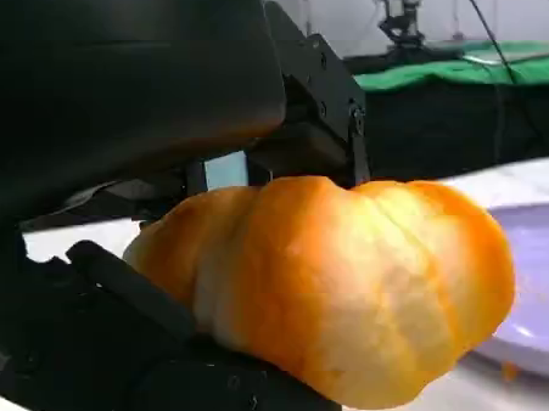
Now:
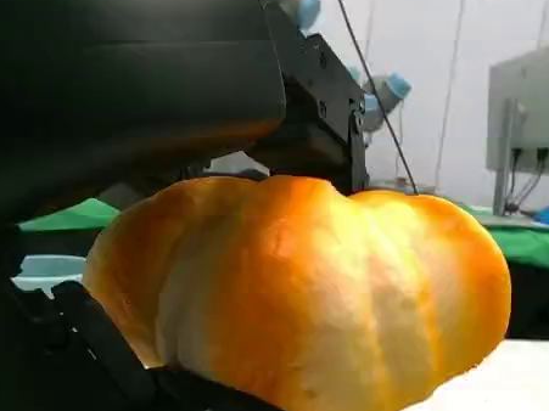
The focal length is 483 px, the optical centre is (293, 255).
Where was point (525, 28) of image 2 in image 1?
out of view
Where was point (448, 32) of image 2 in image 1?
out of view
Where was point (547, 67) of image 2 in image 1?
out of view
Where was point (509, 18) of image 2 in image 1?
out of view
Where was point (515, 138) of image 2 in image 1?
out of view
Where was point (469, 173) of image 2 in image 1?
[529, 13]
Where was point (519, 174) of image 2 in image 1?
out of view
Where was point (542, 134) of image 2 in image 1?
out of view
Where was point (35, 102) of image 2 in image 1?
on the gripper
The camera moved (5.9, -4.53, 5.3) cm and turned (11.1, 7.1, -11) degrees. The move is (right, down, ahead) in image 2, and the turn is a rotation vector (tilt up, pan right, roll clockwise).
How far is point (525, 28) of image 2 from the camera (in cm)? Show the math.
In image 1: out of view, so can't triangulate
Depth: about 197.4 cm
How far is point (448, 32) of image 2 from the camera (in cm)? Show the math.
In image 1: out of view, so can't triangulate
Depth: about 193.7 cm
